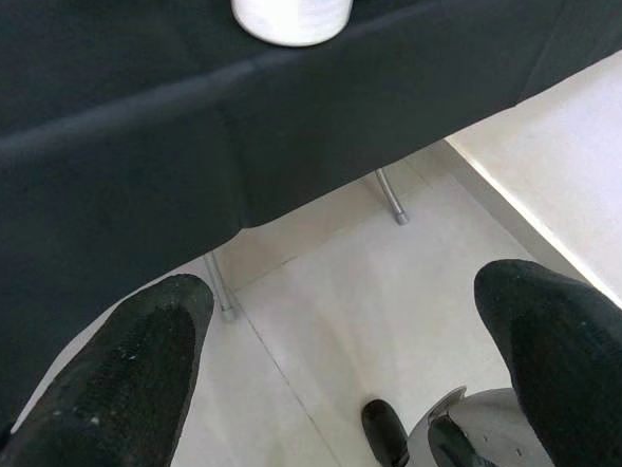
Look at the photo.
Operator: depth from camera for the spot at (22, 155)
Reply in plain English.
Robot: Roughly 16.1 centimeters from the viewpoint.
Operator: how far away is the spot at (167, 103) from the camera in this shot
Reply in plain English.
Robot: Depth: 17.8 centimeters.
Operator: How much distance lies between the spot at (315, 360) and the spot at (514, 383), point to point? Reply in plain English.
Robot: 79.5 centimeters or so.
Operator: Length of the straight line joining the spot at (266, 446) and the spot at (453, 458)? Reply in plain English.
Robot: My estimate is 43.5 centimeters.
